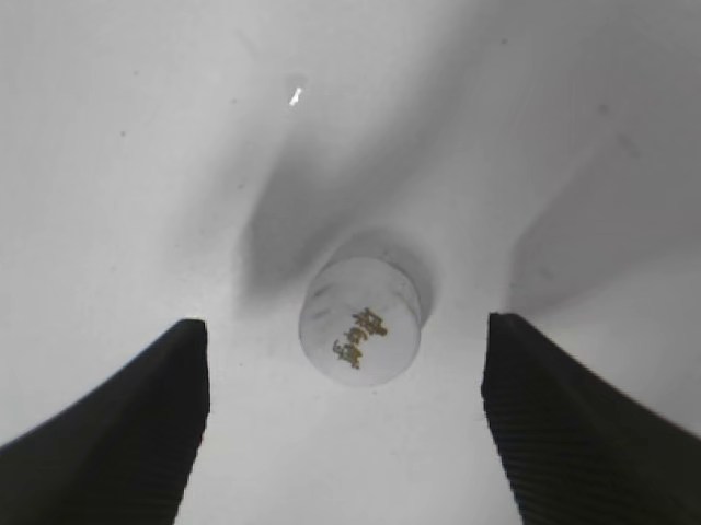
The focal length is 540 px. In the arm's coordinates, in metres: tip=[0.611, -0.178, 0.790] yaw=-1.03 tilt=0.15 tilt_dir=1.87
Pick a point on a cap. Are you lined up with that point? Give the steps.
Cap: at (359, 321)
Spot straight below the gripper: (350, 343)
Gap right in the picture ≈ 0.002 m
Gap up in the picture ≈ 0.006 m
Picture right, in the arm's axes = (cos(yaw), sin(yaw)) = (cos(-1.03), sin(-1.03)) = (0.515, -0.857)
Picture up, in the arm's axes = (-sin(yaw), cos(yaw)) = (0.857, 0.515)
Move = gap right × picture right + gap up × picture up = 0.002 × (0.515, -0.857) + 0.006 × (0.857, 0.515) = (0.006, 0.001) m
Goal = tip + move = (0.611, -0.178) + (0.006, 0.001) = (0.617, -0.177) m
Length of the move = √(0.006² + 0.001²) = 0.006 m
Lined up (within 0.02 m)? 0.006 < 0.02, so yes
